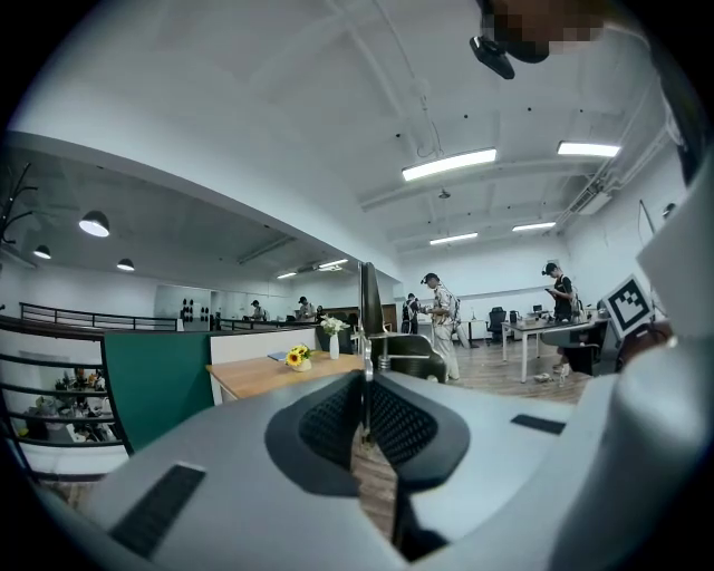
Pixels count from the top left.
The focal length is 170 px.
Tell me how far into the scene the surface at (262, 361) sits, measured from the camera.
1.137 meters
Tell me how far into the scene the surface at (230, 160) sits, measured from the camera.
1.166 meters
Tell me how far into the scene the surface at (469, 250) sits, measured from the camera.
4.574 meters
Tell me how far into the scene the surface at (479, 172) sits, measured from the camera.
2.319 meters
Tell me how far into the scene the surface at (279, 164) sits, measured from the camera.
1.703 meters
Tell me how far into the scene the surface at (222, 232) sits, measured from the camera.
3.986 meters
